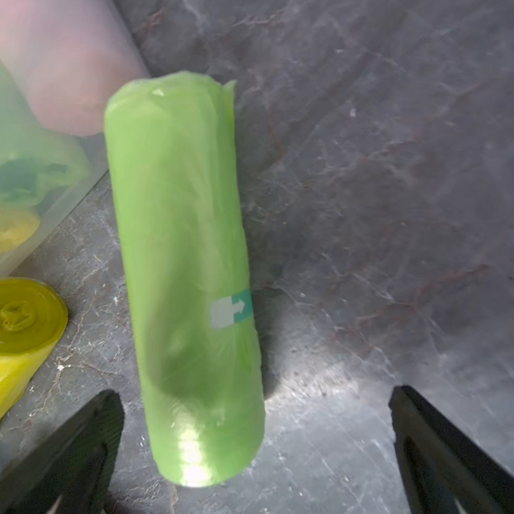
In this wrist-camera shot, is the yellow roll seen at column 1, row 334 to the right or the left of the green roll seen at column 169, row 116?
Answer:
left
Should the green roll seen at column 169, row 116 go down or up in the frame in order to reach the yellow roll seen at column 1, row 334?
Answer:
down
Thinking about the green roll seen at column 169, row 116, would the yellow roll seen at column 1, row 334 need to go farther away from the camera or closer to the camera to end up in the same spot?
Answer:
closer
